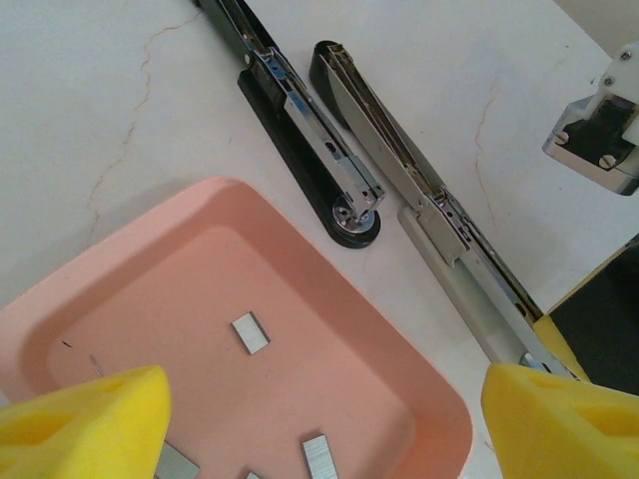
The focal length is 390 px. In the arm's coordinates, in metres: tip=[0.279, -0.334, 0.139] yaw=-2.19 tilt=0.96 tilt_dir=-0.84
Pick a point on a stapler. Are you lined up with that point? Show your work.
Stapler: at (300, 130)
Spot straight below the gripper: (258, 416)
Gap right in the image ≈ 0.013 m
Gap up in the image ≈ 0.169 m
Image right, in the arm's axes = (cos(yaw), sin(yaw)) = (cos(-2.19), sin(-2.19)) = (-0.580, -0.814)
Image up, in the arm's axes = (-sin(yaw), cos(yaw)) = (0.814, -0.580)
Move = gap right · image right + gap up · image up = 0.013 · (-0.580, -0.814) + 0.169 · (0.814, -0.580) = (0.130, -0.109) m
Target = tip + move = (0.279, -0.334) + (0.130, -0.109) = (0.409, -0.443) m
Distance to move = √(0.130² + (-0.109)²) = 0.170 m
Lined up (within 0.02 m)? 0.170 ≥ 0.02, so no
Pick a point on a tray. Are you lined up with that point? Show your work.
Tray: at (139, 249)
Spot straight below the gripper: (258, 416)
Gap right in the image ≈ -0.066 m
Gap up in the image ≈ 0.072 m
Image right, in the arm's axes = (cos(yaw), sin(yaw)) = (cos(-2.19), sin(-2.19)) = (-0.580, -0.814)
Image up, in the arm's axes = (-sin(yaw), cos(yaw)) = (0.814, -0.580)
Move = gap right · image right + gap up · image up = -0.066 · (-0.580, -0.814) + 0.072 · (0.814, -0.580) = (0.097, 0.012) m
Target = tip + move = (0.279, -0.334) + (0.097, 0.012) = (0.376, -0.322) m
Distance to move = √(0.097² + 0.012²) = 0.098 m
Lined up (within 0.02 m)? 0.098 ≥ 0.02, so no
